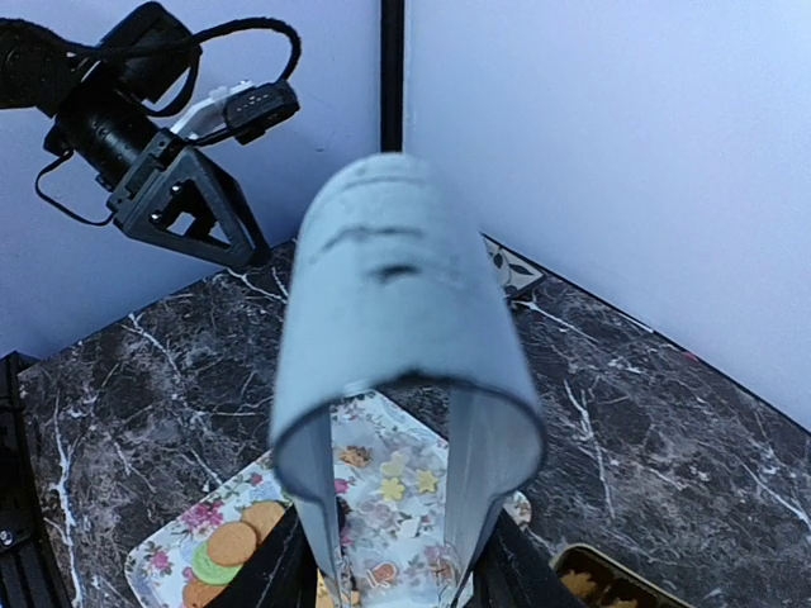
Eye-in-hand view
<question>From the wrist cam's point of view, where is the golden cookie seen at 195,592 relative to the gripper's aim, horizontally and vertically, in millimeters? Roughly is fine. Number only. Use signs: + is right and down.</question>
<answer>[-153, 223]</answer>
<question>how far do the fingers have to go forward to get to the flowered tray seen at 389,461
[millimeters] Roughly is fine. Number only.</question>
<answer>213</answer>
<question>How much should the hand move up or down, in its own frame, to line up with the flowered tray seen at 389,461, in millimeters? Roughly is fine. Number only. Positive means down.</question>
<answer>200</answer>
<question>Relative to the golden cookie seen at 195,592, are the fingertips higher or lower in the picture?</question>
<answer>higher</answer>
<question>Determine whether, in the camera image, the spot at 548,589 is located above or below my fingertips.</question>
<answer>below</answer>
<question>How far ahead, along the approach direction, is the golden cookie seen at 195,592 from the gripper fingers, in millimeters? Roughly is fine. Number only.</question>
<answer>76</answer>
